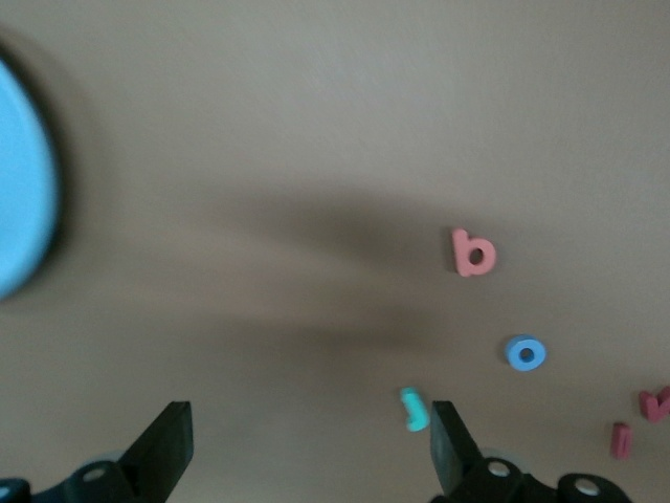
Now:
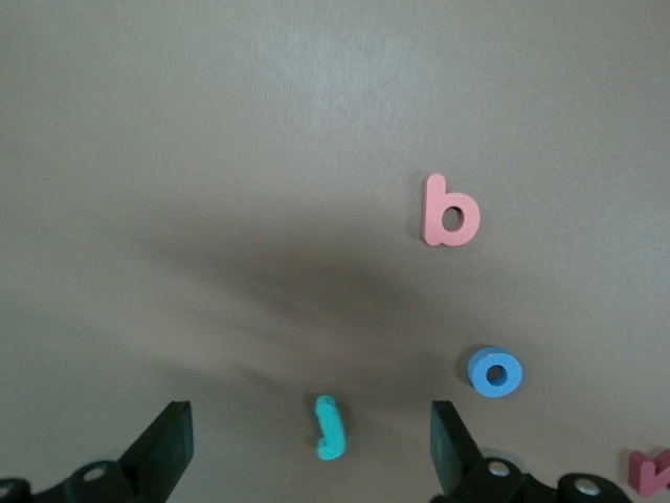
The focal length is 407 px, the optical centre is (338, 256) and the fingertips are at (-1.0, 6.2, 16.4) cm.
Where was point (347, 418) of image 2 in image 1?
[424, 401]
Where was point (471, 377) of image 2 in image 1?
[507, 358]
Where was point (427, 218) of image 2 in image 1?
[457, 258]
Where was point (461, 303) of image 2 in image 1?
[493, 310]
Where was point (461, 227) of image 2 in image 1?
[484, 262]
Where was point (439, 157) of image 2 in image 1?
[460, 215]
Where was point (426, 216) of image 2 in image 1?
[456, 257]
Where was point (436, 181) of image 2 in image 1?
[460, 234]
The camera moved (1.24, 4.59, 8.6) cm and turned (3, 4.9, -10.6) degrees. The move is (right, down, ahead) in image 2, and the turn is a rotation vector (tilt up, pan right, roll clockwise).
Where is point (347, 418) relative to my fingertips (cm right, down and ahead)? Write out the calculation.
Same point in image 1: (424, 401)
Lens distortion: small
Corrected for the turn = (424, 401) rotated by (-3, -4.9, 10.6) degrees = (360, 434)
Disparity in y = 434 - 418 = 16 px
Pixels from centre = 434 - 256 = 178 px
Depth = (focal length * move down - pixels from centre * move ahead) / disparity = (407 * 4.59 - 178 * 8.6) / 16 = (1868.13 - 1530.8) / 16 = 337.33 / 16 = 21.1 cm
Right of the camera = (x - centre x) * depth / focal length = (347 - 338) * 21.1 / 407 = 0.5 cm
Down from the camera = (y - centre y) * depth / focal length = (418 - 256) * 21.1 / 407 = 8.4 cm
From the fingertips = (right, down, depth) - fingertips = (0.5, 8.4, 21.1) - (-1.0, 6.2, 16.4) = (1.5, 2.2, 4.7) cm
Between the fingers? no
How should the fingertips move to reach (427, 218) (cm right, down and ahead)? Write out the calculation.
Same point in image 1: (457, 258)
Lens distortion: small
Corrected for the turn = (457, 258) rotated by (-3, -4.9, 10.6) degrees = (416, 297)
Disparity in y = 297 - 218 = 79 px
Pixels from centre = 297 - 256 = 41 px
Depth = (focal length * move down - pixels from centre * move ahead) / disparity = (407 * 4.59 - 41 * 8.6) / 79 = (1868.13 - 352.6) / 79 = 1515.53 / 79 = 19.2 cm
Right of the camera = (x - centre x) * depth / focal length = (427 - 338) * 19.2 / 407 = 4.2 cm
Down from the camera = (y - centre y) * depth / focal length = (218 - 256) * 19.2 / 407 = -1.8 cm
From the fingertips = (right, down, depth) - fingertips = (4.2, -1.8, 19.2) - (-1.0, 6.2, 16.4) = (5.2, -8.0, 2.8) cm
Between the fingers? no
